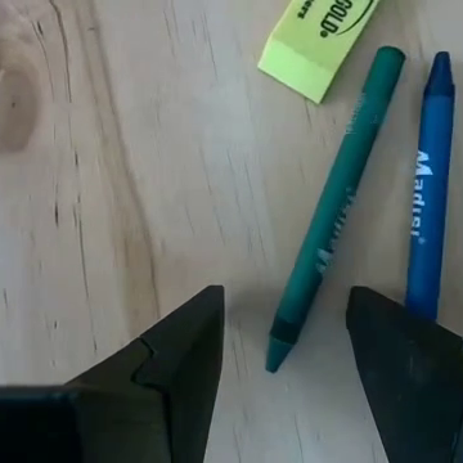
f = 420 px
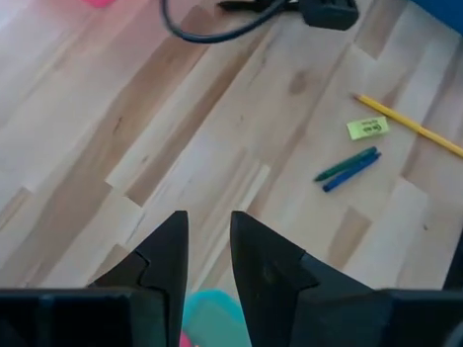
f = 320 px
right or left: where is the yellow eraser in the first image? Right.
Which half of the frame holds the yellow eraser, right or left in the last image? Right.
